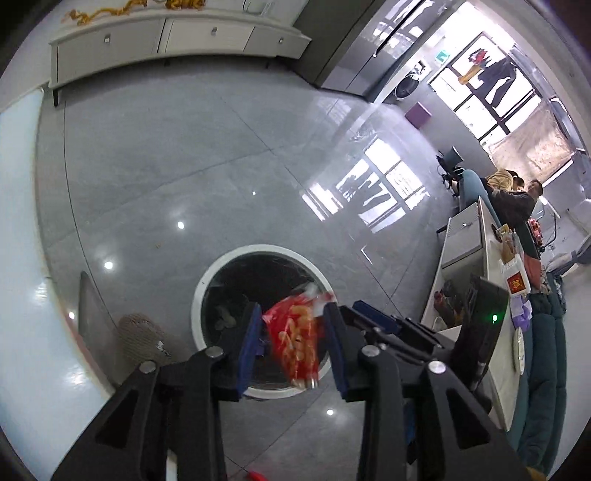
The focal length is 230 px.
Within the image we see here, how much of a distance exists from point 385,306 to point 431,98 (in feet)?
11.77

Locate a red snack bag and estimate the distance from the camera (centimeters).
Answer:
(296, 344), 10.9 centimeters

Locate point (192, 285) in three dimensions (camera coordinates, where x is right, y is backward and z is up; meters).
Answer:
(-0.261, -0.547, -0.093)

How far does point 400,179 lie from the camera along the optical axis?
4.723 ft

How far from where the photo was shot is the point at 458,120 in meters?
2.39

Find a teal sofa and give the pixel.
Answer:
(547, 352)

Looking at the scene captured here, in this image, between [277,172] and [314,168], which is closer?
[277,172]

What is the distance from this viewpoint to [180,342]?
1.547 feet

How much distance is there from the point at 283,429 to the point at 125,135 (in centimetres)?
112.2

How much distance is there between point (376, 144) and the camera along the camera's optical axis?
153.2cm

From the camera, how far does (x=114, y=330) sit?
0.40 metres

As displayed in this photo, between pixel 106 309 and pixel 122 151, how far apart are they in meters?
0.55

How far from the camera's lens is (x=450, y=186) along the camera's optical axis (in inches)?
83.57

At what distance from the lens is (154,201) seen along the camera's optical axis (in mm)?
587

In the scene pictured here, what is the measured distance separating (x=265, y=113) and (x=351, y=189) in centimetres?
60.9

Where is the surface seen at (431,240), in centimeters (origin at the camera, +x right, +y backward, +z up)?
(90.2, -127.6, 6.0)

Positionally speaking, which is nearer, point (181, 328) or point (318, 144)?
point (181, 328)

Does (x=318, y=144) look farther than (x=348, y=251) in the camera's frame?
Yes

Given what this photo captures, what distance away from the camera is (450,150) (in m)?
2.48
